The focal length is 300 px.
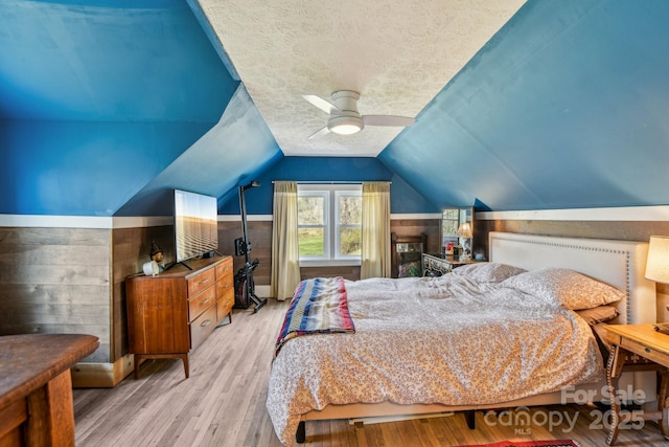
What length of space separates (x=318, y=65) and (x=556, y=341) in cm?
246

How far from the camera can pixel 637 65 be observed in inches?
56.5

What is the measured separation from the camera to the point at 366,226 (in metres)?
5.20

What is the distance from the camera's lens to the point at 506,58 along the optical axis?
1866mm

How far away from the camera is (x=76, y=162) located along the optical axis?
96.0 inches

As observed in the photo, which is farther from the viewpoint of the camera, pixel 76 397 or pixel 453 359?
pixel 76 397

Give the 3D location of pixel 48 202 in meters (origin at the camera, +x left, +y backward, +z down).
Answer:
(2.37, -2.49, -0.17)

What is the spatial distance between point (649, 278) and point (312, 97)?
2.45 meters

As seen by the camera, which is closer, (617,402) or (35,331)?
(617,402)

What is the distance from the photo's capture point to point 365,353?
1.88 metres

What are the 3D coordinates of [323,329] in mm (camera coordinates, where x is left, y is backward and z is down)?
(73, -2006, 707)

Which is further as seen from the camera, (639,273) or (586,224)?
(586,224)

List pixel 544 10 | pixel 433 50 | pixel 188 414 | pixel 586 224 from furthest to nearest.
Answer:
1. pixel 586 224
2. pixel 188 414
3. pixel 433 50
4. pixel 544 10

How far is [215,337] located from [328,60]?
3236mm

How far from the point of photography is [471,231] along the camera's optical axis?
421 cm

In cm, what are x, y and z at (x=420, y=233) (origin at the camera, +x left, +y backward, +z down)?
(-156, -542, 19)

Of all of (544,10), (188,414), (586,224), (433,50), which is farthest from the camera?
(586,224)

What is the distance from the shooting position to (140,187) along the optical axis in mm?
2514

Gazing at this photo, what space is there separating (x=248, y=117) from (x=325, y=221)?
275 cm

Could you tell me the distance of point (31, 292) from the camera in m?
2.52

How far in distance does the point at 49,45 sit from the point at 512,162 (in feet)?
11.7

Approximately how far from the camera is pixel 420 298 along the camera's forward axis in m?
2.73

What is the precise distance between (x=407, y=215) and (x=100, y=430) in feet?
15.4
